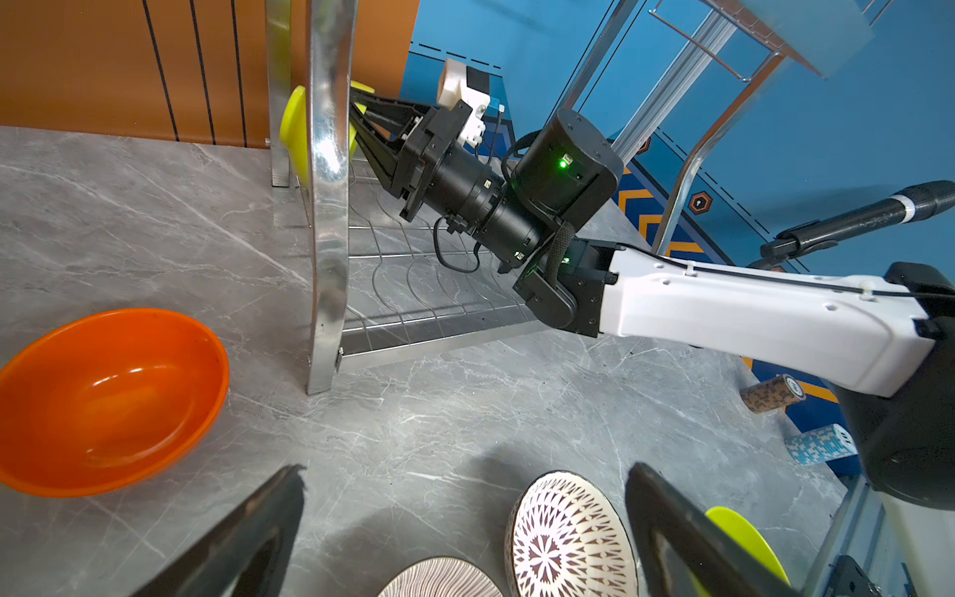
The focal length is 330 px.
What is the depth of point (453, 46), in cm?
48.7
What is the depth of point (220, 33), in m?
0.365
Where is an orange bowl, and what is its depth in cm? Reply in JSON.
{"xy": [114, 390], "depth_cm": 22.8}
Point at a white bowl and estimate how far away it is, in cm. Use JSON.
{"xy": [568, 552], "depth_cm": 29.5}
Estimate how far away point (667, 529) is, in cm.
8.0
